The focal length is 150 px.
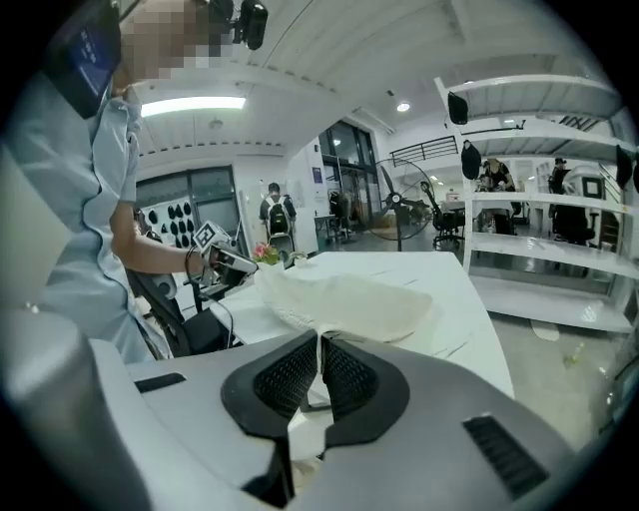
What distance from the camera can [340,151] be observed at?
461.0 centimetres

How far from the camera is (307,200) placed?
3.63 m

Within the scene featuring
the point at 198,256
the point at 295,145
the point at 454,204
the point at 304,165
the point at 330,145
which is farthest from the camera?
the point at 330,145

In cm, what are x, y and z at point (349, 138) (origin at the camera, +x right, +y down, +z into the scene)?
(112.2, -464.1, 483.2)

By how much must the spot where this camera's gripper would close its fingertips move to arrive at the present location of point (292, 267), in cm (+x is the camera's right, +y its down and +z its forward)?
(-13.0, -1.0, 60.8)

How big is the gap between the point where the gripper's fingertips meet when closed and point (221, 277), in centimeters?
35.6

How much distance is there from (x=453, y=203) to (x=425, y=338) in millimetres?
2684

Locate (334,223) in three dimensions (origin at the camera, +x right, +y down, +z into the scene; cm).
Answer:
(40.6, -102.2, 420.3)

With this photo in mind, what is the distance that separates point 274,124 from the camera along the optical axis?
2133mm

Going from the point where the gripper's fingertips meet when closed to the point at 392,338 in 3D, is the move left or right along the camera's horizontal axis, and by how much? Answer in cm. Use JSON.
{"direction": "right", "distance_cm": 12.6}

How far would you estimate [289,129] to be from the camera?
7.860ft

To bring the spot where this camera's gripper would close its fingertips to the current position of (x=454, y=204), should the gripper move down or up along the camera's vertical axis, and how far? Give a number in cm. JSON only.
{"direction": "up", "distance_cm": 90.2}

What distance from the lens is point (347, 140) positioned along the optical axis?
188.07 inches

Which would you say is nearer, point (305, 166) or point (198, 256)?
point (198, 256)

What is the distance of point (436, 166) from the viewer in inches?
185.47

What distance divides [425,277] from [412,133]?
7844 millimetres

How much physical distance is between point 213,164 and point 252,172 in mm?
855

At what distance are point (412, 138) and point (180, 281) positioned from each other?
29.264 ft

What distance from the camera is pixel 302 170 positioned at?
349.6cm

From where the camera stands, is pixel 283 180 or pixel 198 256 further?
pixel 283 180

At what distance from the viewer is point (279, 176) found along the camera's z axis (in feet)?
10.36

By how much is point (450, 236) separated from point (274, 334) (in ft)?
9.53

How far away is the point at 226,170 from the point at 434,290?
397.6 cm

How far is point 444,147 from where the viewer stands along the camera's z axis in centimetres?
411.9

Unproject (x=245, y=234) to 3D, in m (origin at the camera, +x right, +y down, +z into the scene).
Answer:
(-1.619, -0.537, 3.019)

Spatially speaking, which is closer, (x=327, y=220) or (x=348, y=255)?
(x=348, y=255)

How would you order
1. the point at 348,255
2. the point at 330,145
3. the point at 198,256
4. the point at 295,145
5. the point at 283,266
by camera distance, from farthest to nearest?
the point at 330,145, the point at 295,145, the point at 348,255, the point at 283,266, the point at 198,256
